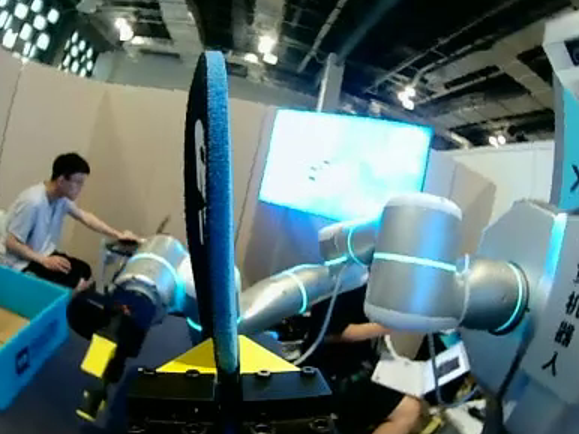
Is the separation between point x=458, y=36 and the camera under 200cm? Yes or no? No
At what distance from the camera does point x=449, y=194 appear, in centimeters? 244
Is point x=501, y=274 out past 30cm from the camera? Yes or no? Yes
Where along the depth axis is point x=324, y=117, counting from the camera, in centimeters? 194
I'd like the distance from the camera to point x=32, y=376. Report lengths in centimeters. 46
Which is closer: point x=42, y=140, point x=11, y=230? point x=11, y=230
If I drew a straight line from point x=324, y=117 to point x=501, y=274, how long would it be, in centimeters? 168
